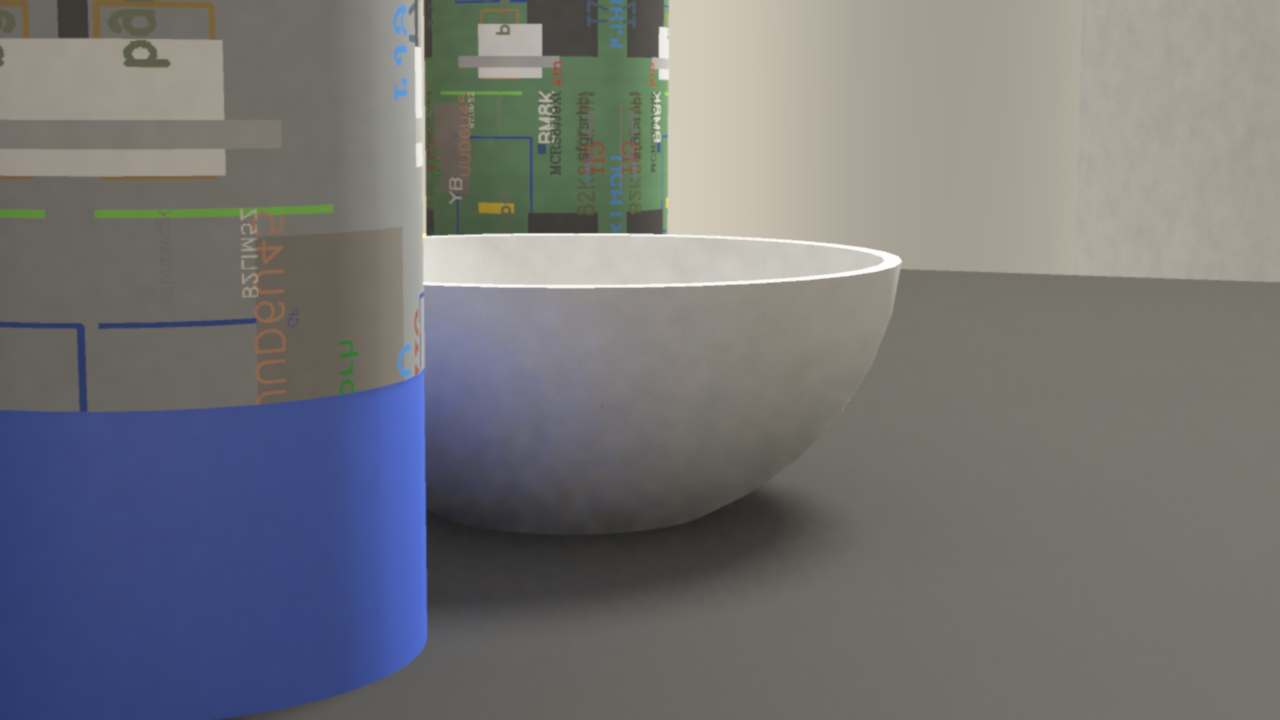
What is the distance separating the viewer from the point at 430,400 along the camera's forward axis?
32.8 cm

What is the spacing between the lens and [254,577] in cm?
25.1

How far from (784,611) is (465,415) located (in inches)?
2.51

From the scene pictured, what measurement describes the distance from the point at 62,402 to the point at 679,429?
0.12m

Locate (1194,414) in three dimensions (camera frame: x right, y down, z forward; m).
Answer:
(0.139, 0.014, 0.495)

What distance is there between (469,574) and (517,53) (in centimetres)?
16.9

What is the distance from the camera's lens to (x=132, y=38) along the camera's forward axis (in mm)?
237

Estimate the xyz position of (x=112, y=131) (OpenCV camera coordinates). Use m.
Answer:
(-0.064, -0.028, 0.238)

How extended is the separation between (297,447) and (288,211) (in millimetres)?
30

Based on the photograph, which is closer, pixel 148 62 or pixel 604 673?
pixel 148 62

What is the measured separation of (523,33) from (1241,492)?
19.0 cm

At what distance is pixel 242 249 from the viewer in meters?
0.24

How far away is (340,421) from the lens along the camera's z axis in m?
0.26

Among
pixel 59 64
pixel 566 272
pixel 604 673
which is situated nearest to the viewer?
pixel 59 64

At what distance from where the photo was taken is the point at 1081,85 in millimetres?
5564

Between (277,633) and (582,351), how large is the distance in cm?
8.4

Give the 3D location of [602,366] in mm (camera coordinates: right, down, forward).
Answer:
(-6, 1, 321)

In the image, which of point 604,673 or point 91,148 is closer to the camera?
point 91,148

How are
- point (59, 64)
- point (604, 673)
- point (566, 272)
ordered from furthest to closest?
point (566, 272), point (604, 673), point (59, 64)

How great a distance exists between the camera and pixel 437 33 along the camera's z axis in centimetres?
47.1

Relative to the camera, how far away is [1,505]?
9.65 inches

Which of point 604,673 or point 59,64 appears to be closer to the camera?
point 59,64

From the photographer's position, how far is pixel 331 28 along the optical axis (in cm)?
25.0
